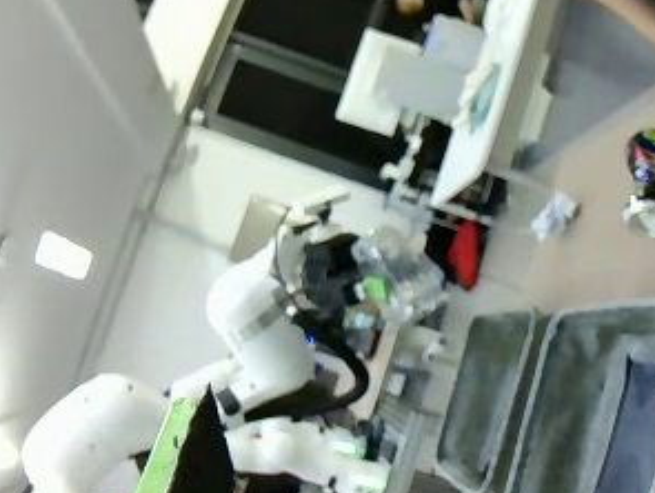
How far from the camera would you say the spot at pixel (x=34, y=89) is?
Estimated at 3.48 m.
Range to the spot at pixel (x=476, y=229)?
5.25 m from the camera.
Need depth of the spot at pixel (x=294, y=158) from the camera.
6.71 m from the camera.
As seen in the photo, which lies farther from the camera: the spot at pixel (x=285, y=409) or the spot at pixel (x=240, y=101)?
The spot at pixel (x=240, y=101) is the more distant one.
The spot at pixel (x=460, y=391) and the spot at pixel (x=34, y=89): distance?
They're about 2.95 m apart.
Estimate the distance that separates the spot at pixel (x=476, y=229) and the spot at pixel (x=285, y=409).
Looks like 4.26 m.
